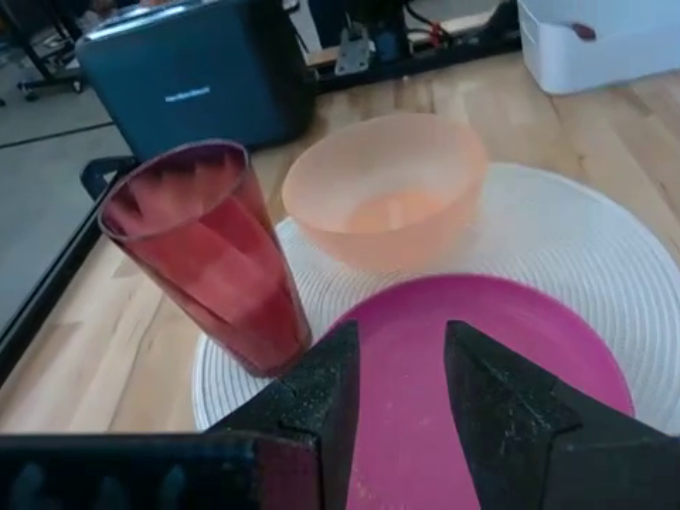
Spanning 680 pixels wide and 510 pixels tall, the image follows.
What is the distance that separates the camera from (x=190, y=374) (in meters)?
0.370

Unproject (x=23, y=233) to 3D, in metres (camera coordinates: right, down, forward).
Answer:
(-1.655, -0.114, 2.462)

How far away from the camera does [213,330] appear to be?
0.303m

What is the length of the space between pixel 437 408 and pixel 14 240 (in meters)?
2.750

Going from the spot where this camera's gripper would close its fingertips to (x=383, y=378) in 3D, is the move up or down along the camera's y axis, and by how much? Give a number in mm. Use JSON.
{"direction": "down", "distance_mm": 65}

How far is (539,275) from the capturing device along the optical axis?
344mm

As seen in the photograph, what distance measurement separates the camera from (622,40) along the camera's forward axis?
462mm

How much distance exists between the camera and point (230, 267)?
26.4 centimetres

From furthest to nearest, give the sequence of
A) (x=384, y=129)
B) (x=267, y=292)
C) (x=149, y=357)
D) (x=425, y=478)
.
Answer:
(x=384, y=129), (x=149, y=357), (x=267, y=292), (x=425, y=478)

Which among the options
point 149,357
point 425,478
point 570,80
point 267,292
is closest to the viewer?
point 425,478

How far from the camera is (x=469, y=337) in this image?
0.093m

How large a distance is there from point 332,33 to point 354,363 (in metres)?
1.045

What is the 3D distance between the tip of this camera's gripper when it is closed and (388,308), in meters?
0.233

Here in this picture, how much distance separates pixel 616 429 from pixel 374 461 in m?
0.241

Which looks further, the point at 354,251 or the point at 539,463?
the point at 354,251

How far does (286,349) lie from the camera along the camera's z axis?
1.089ft

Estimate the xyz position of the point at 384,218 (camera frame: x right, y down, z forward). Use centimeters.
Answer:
(4.3, -3.4, 43.7)

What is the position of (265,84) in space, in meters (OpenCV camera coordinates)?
(-0.086, -0.198, 0.537)

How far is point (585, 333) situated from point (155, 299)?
372 mm

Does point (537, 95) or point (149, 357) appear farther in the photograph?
point (537, 95)

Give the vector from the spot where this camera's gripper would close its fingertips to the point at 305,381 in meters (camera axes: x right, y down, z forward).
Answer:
(-0.021, 0.000, -0.036)

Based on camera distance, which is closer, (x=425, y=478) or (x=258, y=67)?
(x=425, y=478)

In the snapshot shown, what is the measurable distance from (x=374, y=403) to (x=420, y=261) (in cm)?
12.5

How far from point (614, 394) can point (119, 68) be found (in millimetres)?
572

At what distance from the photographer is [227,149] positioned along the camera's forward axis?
0.284 meters

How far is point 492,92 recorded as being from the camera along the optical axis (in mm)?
561

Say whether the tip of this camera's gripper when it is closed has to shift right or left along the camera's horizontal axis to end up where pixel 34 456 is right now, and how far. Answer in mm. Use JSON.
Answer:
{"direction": "left", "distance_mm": 39}
